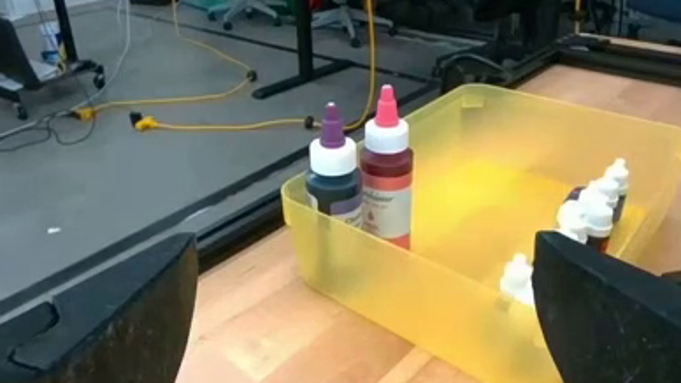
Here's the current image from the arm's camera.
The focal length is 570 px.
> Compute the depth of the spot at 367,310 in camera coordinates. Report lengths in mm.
About 349 millimetres.
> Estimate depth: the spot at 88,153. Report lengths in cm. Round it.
About 252 centimetres.
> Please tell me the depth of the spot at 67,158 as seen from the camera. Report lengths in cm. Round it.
About 247 centimetres.
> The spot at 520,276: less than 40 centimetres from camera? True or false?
True.
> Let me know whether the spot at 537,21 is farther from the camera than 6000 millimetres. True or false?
False.
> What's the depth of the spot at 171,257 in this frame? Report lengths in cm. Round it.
About 9 centimetres.
